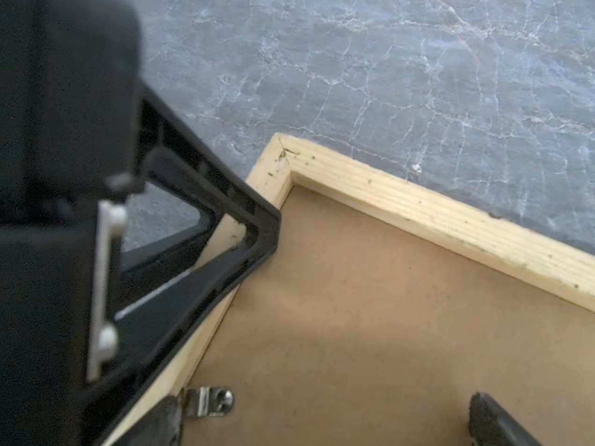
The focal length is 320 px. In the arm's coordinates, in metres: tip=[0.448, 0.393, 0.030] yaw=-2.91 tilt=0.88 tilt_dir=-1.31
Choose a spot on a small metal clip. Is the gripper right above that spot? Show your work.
Small metal clip: pixel (207, 401)
Spot straight below the gripper: (322, 412)
Gap right in the image ≈ -0.037 m
Gap up in the image ≈ 0.004 m
Image right, in the arm's axes = (cos(yaw), sin(yaw)) = (cos(-2.91), sin(-2.91)) = (-0.973, -0.230)
Image up, in the arm's axes = (-sin(yaw), cos(yaw)) = (0.230, -0.973)
Move = gap right * image right + gap up * image up = -0.037 * (-0.973, -0.230) + 0.004 * (0.230, -0.973) = (0.037, 0.005) m
Target = tip + move = (0.448, 0.393) + (0.037, 0.005) = (0.485, 0.398) m
Length of the move = sqrt(0.037^2 + 0.005^2) = 0.037 m
Lined up (within 0.02 m)? 0.037 >= 0.02, so no
